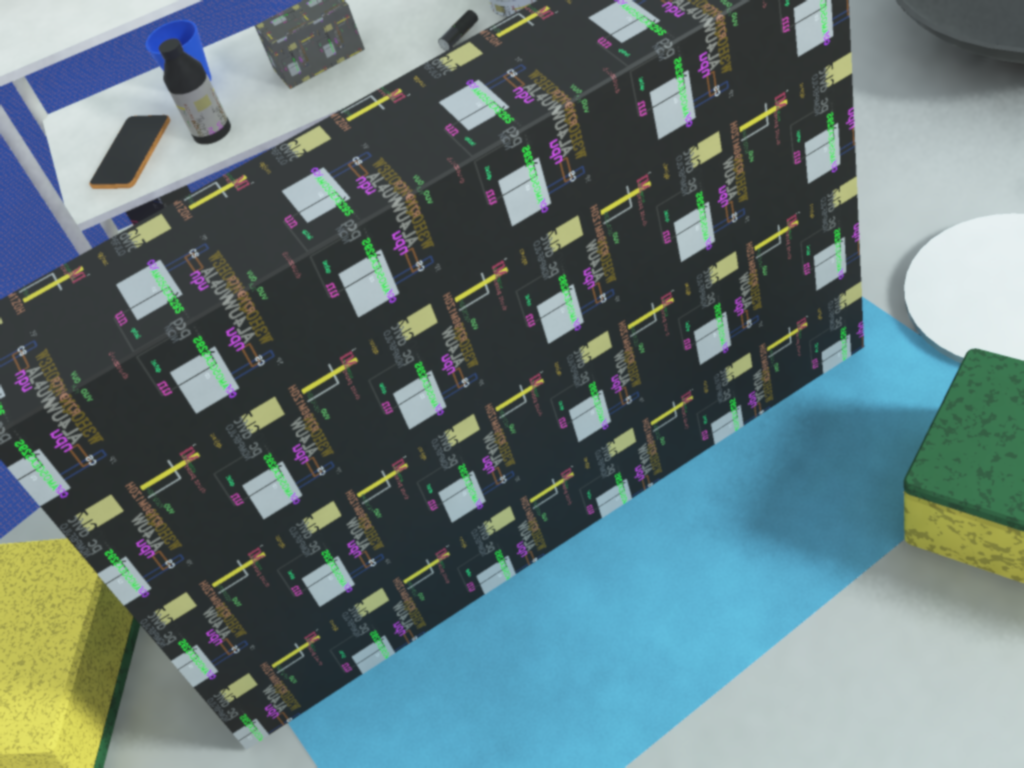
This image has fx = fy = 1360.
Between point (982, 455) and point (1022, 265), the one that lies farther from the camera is point (1022, 265).
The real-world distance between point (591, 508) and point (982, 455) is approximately 147 millimetres.
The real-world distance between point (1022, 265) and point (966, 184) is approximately 59 millimetres.
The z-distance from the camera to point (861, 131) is 649 millimetres.
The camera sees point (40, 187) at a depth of 1797 millimetres.
